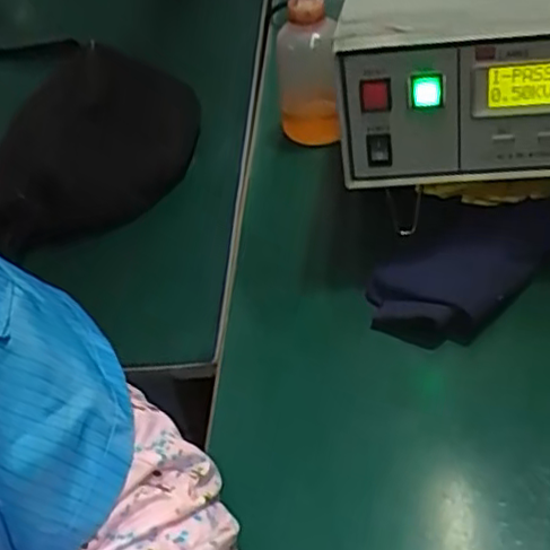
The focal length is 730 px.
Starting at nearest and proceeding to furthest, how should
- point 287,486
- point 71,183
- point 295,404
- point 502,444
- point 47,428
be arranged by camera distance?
point 47,428
point 502,444
point 287,486
point 295,404
point 71,183

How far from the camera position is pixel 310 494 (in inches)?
16.26

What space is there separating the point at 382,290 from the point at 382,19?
0.179 metres

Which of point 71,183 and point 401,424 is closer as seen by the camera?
point 401,424

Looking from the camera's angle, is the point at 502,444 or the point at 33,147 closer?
the point at 502,444

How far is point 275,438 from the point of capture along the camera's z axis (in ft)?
1.530

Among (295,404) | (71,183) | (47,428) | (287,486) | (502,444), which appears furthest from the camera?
(71,183)

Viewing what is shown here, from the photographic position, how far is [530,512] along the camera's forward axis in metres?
0.354

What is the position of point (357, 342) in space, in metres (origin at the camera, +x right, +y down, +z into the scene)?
(0.055, 0.045, 0.483)

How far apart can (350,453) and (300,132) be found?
1.107ft

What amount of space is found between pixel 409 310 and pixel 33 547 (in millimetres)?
262

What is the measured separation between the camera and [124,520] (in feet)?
0.990

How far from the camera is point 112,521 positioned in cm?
30.2

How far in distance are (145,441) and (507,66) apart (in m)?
0.294

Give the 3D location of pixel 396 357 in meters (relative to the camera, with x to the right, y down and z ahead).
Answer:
(0.078, 0.053, 0.460)

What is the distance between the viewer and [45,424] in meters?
0.285

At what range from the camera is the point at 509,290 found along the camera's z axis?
18.39 inches

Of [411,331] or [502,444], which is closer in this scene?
[502,444]

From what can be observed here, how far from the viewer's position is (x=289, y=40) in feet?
2.116

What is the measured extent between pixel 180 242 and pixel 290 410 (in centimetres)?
17.6

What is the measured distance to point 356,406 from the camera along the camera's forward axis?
45.0cm

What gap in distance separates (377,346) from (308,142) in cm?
27.3

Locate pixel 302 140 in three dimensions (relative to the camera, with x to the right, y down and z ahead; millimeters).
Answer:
(25, -122, 675)
